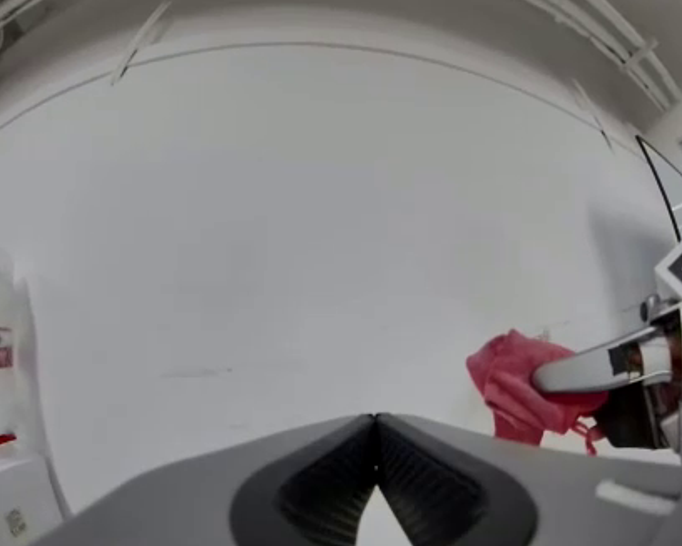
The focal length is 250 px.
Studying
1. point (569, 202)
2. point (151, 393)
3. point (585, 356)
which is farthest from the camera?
point (569, 202)

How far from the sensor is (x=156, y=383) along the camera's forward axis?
0.450 m

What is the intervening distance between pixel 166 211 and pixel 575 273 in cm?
123.7

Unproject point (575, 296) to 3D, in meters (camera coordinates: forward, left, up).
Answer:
(0.626, -0.771, -0.063)

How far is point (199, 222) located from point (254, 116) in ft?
1.186

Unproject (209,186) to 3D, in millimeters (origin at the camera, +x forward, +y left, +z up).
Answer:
(586, 328, 219)

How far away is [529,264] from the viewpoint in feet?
2.060

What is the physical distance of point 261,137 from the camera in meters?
0.642

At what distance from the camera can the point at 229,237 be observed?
1.819 feet

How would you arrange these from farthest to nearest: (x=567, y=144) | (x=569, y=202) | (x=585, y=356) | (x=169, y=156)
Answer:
(x=567, y=144), (x=569, y=202), (x=169, y=156), (x=585, y=356)

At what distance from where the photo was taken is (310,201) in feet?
1.968

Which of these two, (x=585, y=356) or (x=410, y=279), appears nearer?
(x=585, y=356)

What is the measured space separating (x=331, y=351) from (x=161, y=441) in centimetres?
42.9

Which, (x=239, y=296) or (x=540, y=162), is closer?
(x=239, y=296)

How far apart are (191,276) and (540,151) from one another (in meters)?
1.270

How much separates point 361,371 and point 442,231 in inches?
15.88

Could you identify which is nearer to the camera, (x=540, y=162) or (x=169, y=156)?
(x=169, y=156)

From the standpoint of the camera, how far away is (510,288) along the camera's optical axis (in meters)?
0.598

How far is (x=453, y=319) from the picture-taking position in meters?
0.555

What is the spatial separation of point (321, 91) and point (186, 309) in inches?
29.24

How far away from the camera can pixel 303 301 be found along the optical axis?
53.2 centimetres

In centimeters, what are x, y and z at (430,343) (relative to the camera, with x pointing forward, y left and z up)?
(53.4, -20.3, -16.0)

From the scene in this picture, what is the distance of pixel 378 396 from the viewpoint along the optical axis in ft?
1.608
